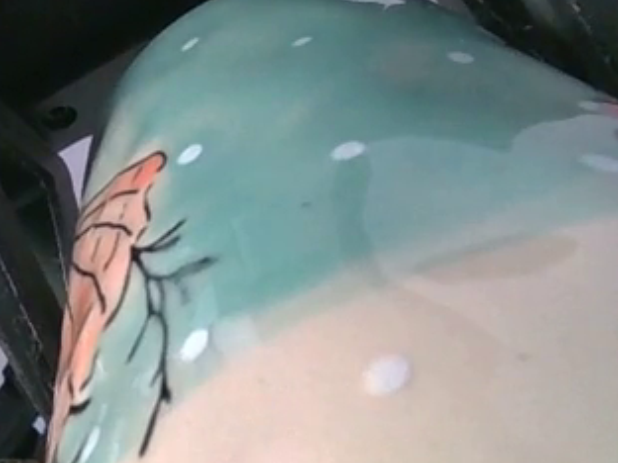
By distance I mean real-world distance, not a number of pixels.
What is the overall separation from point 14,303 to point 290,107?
0.053 m

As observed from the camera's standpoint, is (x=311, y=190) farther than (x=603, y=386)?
Yes

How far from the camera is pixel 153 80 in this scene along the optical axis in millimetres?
122

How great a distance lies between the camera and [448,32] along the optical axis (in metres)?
0.104

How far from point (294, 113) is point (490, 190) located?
2.7 centimetres

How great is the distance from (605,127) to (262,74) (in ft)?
0.130

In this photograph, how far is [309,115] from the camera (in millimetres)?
85

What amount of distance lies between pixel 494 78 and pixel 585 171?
0.024 metres

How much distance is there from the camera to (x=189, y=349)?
0.201ft

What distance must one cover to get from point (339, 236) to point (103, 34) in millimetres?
113

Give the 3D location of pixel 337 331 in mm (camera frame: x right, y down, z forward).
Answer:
(1, 6, 56)

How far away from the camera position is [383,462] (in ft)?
0.155

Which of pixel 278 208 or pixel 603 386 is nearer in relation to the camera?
pixel 603 386

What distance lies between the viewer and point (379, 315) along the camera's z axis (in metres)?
0.056

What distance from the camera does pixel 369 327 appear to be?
5.5cm

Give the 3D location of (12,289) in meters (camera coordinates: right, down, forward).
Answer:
(-0.042, 0.008, 0.116)

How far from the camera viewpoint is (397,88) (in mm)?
87

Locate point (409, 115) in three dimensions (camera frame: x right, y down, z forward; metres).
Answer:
(0.008, -0.011, 0.081)

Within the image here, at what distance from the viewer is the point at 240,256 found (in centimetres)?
6.7

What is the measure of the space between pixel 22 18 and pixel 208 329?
112mm
